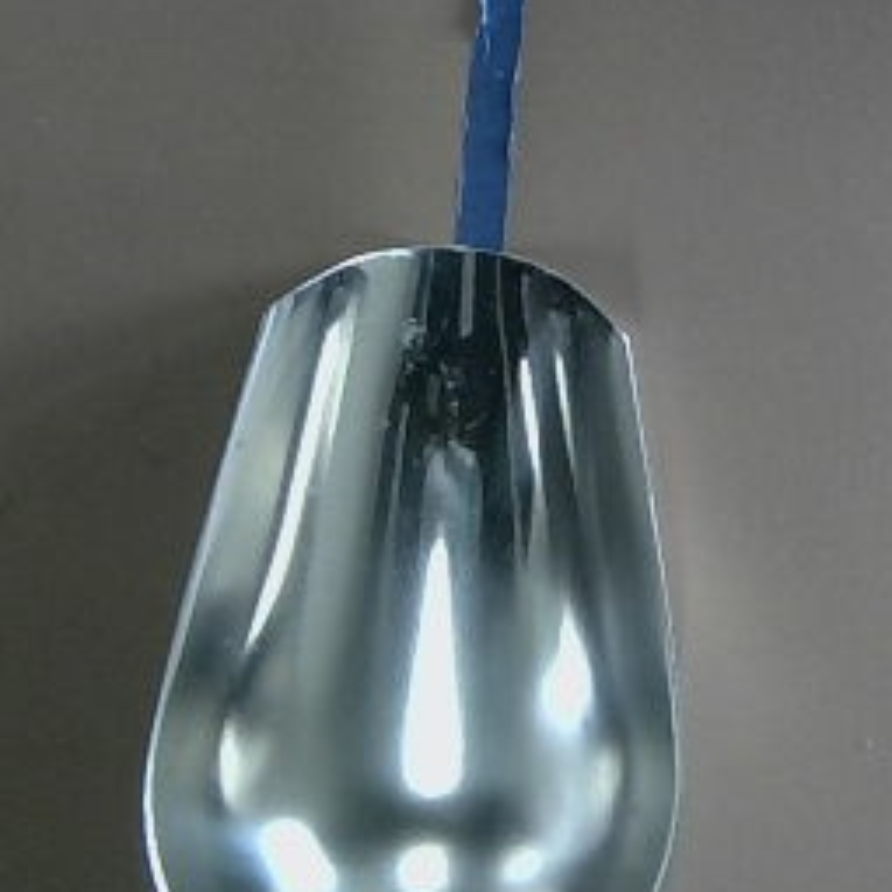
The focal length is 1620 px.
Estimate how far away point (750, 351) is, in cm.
33.5
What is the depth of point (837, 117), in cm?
33.3
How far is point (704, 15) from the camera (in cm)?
33.1
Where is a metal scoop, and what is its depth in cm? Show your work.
Pixel: (414, 718)
Endpoints: (166, 675), (669, 675)
Apparent size = 669 - 166 = 503 px
Actual size ~ 9.5 cm
Distance from the camera = focal length * actual size / apparent size = 1620 * 9.5 / 503 = 30.6 cm
